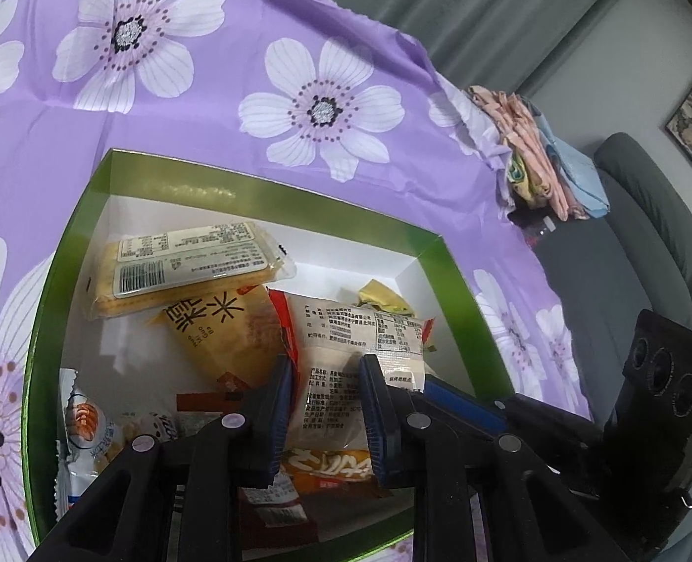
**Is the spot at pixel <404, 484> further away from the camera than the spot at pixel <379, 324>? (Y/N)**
N

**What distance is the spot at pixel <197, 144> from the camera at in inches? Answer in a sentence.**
The depth of the spot at pixel <197, 144> is 10.9 inches.

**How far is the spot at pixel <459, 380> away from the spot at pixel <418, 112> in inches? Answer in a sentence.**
The Euclidean distance from the spot at pixel <459, 380> to the spot at pixel <418, 112> measures 16.1 inches.

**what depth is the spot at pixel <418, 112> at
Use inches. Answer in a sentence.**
The distance from the camera to the spot at pixel <418, 112> comes out to 17.0 inches.

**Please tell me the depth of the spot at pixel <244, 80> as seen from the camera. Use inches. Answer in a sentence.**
The distance from the camera to the spot at pixel <244, 80> comes out to 12.4 inches.

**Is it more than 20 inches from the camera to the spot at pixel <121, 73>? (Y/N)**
N

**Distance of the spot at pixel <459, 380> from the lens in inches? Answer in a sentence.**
In this image, the depth of the spot at pixel <459, 380> is roughly 9.1 inches.

